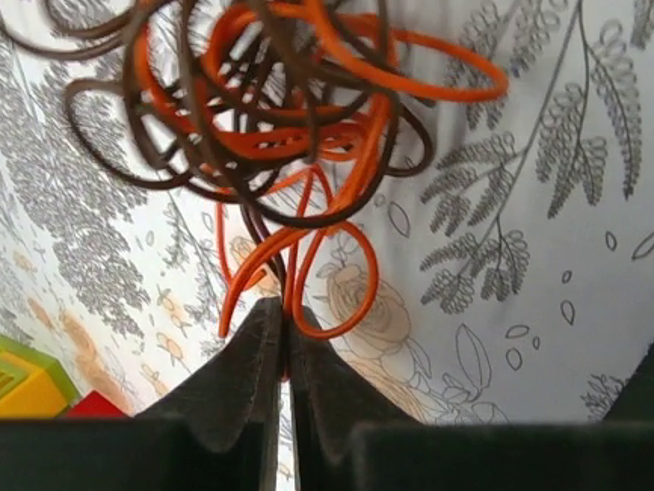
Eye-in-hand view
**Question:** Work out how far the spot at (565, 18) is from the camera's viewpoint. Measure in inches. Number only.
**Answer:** 3.7

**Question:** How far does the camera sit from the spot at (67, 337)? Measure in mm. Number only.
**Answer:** 336

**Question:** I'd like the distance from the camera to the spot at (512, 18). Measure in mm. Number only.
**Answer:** 98

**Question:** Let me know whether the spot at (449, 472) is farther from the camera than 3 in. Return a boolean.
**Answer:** False

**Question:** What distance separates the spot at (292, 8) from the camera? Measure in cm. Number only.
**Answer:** 10.1

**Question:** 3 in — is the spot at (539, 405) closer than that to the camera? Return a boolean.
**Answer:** False

